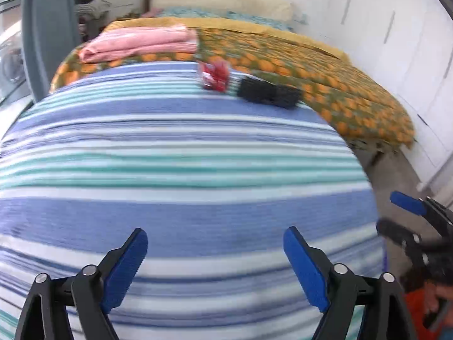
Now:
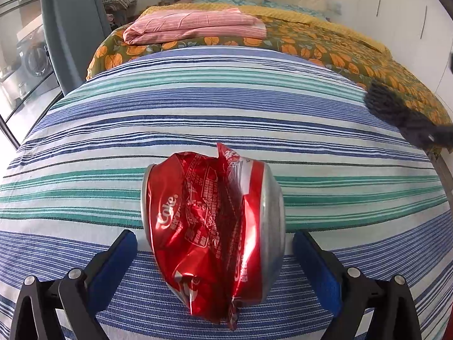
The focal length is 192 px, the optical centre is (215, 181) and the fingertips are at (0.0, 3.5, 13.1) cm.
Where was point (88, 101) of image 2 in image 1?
[45, 113]
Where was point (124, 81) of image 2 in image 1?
[73, 97]
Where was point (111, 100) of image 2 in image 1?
[61, 111]
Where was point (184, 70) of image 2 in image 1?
[115, 87]
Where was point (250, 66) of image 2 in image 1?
[167, 79]
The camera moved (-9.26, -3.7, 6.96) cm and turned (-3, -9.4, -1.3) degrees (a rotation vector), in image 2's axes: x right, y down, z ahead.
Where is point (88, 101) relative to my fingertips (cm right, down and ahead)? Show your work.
In image 1: (45, 113)
Lens distortion: too large to triangulate
Depth by eye ≈ 21.6 cm
Right of the camera ≈ -18.5 cm
Down from the camera ≈ -11.5 cm
From the fingertips = (right, down, depth) − fingertips = (-18.5, -11.5, 21.6) − (0.0, 3.5, 13.1) = (-18.5, -15.0, 8.5) cm
If I closed now, would that point be between the fingertips? no
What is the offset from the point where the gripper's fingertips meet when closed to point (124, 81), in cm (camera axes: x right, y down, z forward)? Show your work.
In image 1: (73, 97)
Lens distortion: too large to triangulate
Depth by eye ≈ 24.1 cm
Right of the camera ≈ -13.8 cm
Down from the camera ≈ -15.2 cm
From the fingertips = (right, down, depth) − fingertips = (-13.8, -15.2, 24.1) − (0.0, 3.5, 13.1) = (-13.8, -18.7, 11.0) cm
If I closed now, would that point be between the fingertips? no
